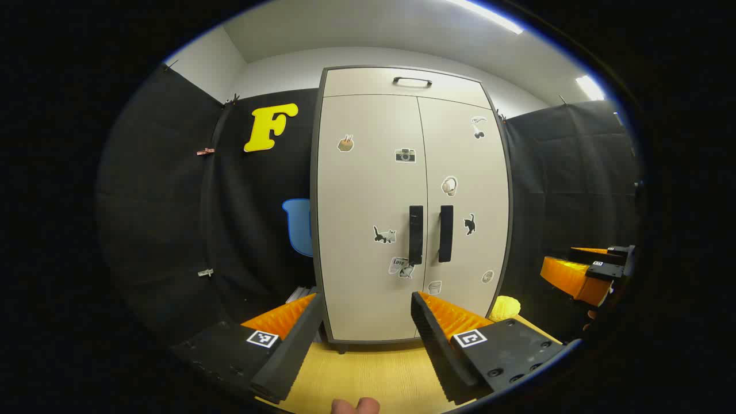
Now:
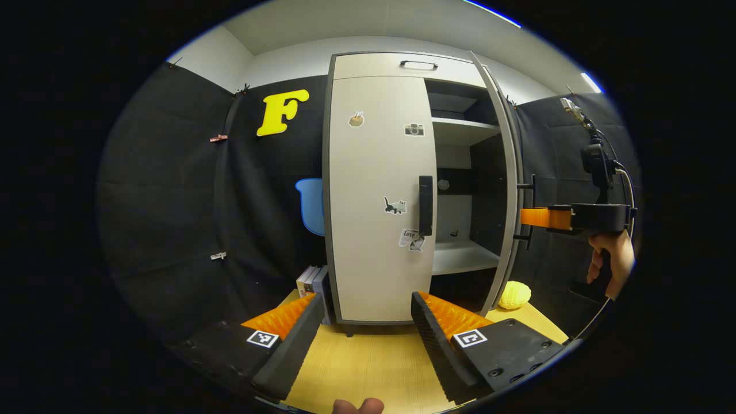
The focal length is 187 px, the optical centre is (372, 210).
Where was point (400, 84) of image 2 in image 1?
[392, 104]
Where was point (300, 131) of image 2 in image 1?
[288, 149]
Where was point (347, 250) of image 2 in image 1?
[336, 277]
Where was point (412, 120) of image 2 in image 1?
[403, 144]
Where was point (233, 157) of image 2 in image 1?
[219, 172]
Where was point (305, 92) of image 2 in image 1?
[294, 106]
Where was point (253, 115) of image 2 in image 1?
[241, 129]
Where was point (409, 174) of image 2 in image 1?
[399, 203]
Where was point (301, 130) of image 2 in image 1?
[289, 147]
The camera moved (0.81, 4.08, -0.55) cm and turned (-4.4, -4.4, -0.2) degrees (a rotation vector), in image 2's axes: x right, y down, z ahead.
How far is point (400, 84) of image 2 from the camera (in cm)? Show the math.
Match in image 1: (392, 104)
Lens distortion: too large to triangulate
Depth by eye ≈ 38.4 cm
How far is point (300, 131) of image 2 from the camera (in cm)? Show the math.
Match in image 1: (288, 149)
Lens distortion: too large to triangulate
Depth by eye ≈ 76.9 cm
